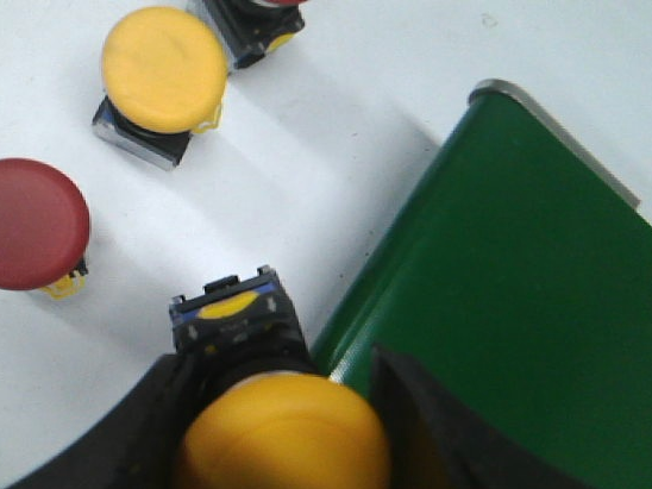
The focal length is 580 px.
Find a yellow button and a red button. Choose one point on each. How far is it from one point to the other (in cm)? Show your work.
Yellow button: pixel (164, 62), depth ≈ 18.1 cm
Red button: pixel (16, 225), depth ≈ 16.8 cm
Offset in the image plane ≈ 6.5 cm
Depth offset = 18.1 - 16.8 = 1.3 cm
Straight-line distance = √(offset in the image plane² + depth offset²) = √(6.5² + 1.3²) = 6.6 cm
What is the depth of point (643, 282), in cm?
24.0
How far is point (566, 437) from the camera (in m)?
0.23
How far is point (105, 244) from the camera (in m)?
0.25
